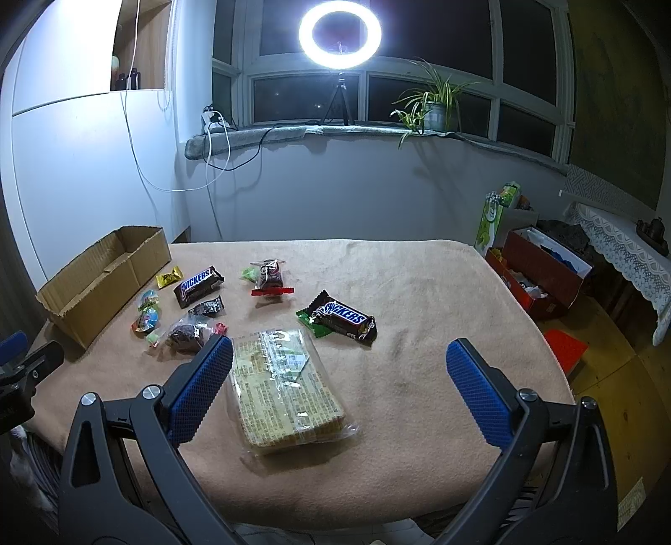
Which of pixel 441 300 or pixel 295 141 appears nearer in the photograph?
pixel 441 300

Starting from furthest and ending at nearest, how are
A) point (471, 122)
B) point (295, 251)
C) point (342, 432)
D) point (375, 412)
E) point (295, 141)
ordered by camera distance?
1. point (471, 122)
2. point (295, 141)
3. point (295, 251)
4. point (375, 412)
5. point (342, 432)

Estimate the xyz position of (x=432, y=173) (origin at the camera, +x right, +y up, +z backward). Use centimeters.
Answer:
(31.9, 30.6, -79.3)

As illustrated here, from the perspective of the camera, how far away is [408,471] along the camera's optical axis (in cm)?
15.3

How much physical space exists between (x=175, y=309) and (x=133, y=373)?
119mm

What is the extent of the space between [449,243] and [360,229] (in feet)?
1.47

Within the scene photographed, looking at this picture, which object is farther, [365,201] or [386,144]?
[365,201]

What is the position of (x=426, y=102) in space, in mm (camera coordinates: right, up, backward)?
(271, 496, -644)

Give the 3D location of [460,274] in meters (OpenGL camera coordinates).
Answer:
(0.204, -0.016, -0.394)

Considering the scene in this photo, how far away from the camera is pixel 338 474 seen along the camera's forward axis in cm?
15.3

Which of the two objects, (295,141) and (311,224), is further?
(311,224)

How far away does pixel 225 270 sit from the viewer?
394 mm

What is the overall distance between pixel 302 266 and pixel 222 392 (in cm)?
23.8

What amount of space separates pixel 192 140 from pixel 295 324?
2.544 ft

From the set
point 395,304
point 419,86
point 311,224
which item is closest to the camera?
point 395,304

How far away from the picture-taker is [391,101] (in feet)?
4.23

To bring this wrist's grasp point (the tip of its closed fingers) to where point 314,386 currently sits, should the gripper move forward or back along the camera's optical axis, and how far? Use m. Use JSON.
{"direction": "forward", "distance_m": 0.066}

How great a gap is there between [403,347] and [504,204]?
2.487 ft

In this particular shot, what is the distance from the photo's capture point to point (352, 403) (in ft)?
0.70

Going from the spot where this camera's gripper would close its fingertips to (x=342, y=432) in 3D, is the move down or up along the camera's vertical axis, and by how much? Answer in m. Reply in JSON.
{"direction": "down", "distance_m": 0.102}

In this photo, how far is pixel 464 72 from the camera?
3.672 ft

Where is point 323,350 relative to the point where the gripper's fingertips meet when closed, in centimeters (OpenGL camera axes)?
(-1.6, -5.6, -14.0)

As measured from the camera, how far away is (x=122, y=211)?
496 millimetres

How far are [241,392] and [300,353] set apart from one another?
0.214 feet

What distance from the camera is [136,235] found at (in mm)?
410

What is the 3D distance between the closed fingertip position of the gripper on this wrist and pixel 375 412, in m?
0.13

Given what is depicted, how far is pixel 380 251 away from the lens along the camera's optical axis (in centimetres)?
44.8
